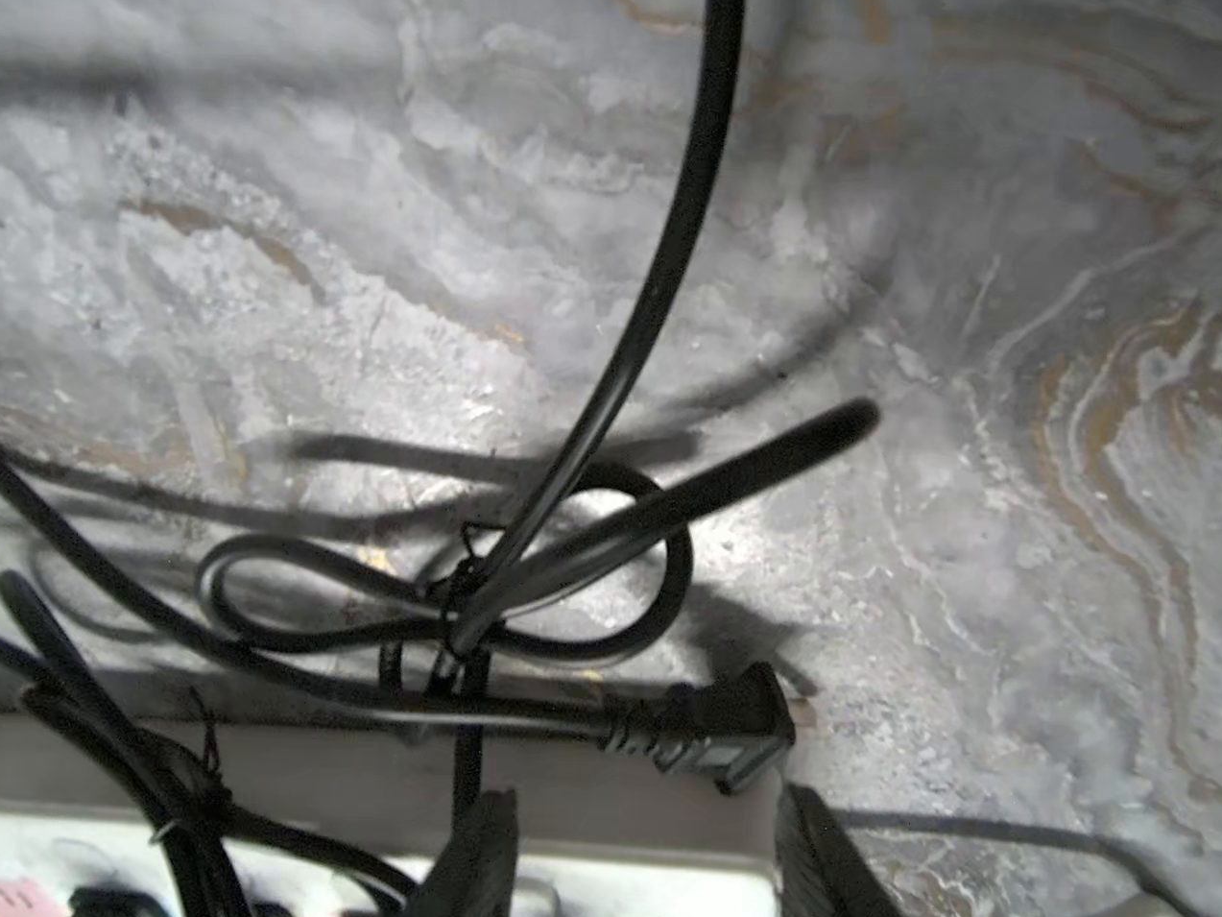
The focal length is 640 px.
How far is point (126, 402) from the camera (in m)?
0.137
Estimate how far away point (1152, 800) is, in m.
0.154
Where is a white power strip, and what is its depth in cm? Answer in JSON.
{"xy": [645, 856], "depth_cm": 14.1}
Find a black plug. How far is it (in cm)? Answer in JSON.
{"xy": [722, 732], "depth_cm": 13.3}
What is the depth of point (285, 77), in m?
0.104
